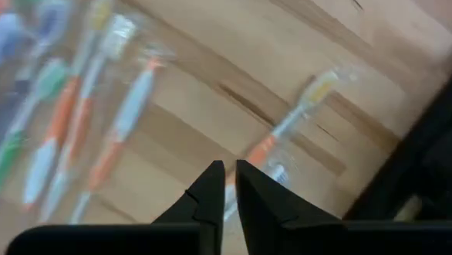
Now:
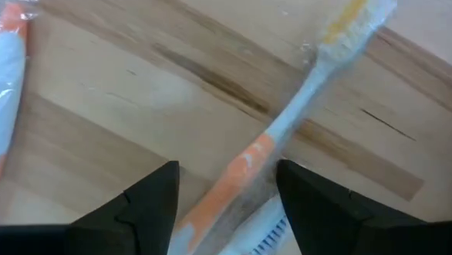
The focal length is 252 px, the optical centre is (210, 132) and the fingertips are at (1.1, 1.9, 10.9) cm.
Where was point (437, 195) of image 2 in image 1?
[352, 175]
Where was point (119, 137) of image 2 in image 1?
[193, 128]
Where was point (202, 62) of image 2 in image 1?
[244, 96]
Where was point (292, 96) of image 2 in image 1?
[286, 118]
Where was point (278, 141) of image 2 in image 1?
[277, 139]
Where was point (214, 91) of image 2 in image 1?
[246, 110]
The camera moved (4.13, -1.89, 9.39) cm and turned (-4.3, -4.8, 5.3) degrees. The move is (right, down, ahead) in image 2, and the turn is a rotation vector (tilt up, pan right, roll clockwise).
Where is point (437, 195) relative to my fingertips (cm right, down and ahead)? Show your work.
In image 1: (352, 175)
Lens distortion: small
With the camera's turn undone = (352, 175) rotated by (4.3, 4.8, -5.3) degrees = (383, 143)
Disparity in x = 383 - 437 = -54 px
Pixels from centre = 383 - 210 = 173 px
Depth = (focal length * move right - pixels from centre * move ahead) / disparity = (252 * 4.13 - 173 * 9.39) / (-54) = (1040.76 - 1624.47) / (-54) = -583.71 / (-54) = 10.8 cm
Right of the camera: about 9.9 cm
Down from the camera: about 2.7 cm
Offset = (right, down, depth) - fingertips = (9.9, 2.7, 10.8) - (1.1, 1.9, 10.9) = (8.8, 0.8, -0.1) cm
If I closed now, would that point be between the fingertips? no
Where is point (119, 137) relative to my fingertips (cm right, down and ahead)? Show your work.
In image 1: (193, 128)
Lens distortion: small
With the camera's turn undone = (193, 128) rotated by (4.3, 4.8, -5.3) degrees = (213, 110)
Disparity in x = 213 - 119 = 94 px
Pixels from centre = 213 - 210 = 3 px
Depth = (focal length * move right - pixels from centre * move ahead) / disparity = (252 * 4.13 - 3 * 9.39) / 94 = (1040.76 - 28.17) / 94 = 1012.59 / 94 = 10.8 cm
Right of the camera = (x - centre x) * depth / focal length = (119 - 210) * 10.8 / 252 = -3.9 cm
Down from the camera = (y - centre y) * depth / focal length = (137 - 132) * 10.8 / 252 = 0.2 cm
Offset = (right, down, depth) - fingertips = (-3.9, 0.2, 10.8) - (1.1, 1.9, 10.9) = (-5.0, -1.7, -0.1) cm
If I closed now, would that point be between the fingertips? maybe
